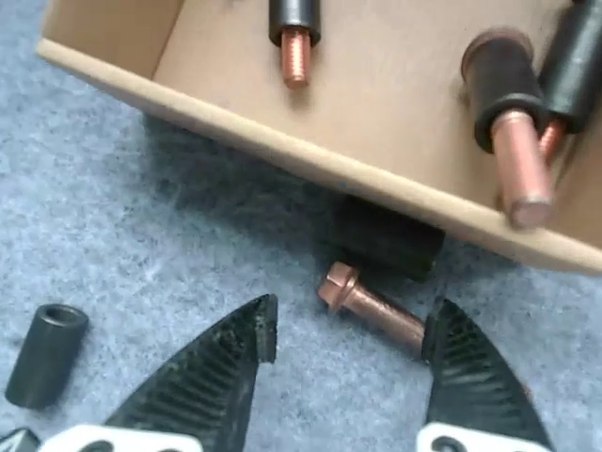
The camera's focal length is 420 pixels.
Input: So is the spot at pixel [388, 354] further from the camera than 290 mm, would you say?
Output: no
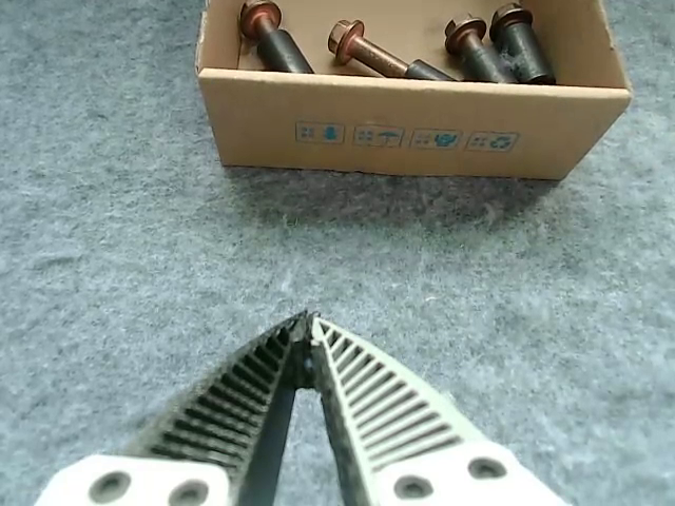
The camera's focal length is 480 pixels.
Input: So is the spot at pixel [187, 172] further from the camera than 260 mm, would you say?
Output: no
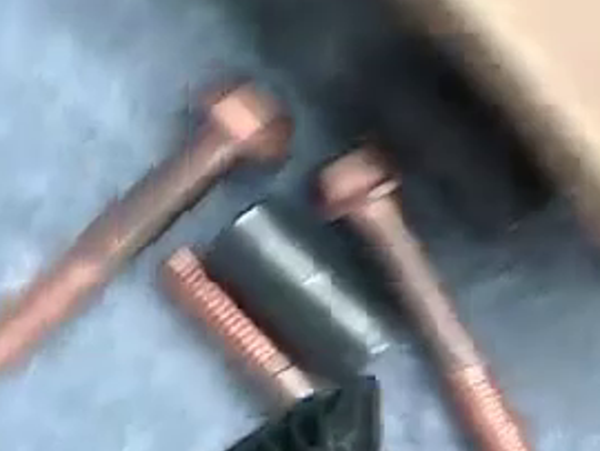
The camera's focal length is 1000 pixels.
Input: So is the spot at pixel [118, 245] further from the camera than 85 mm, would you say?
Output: yes
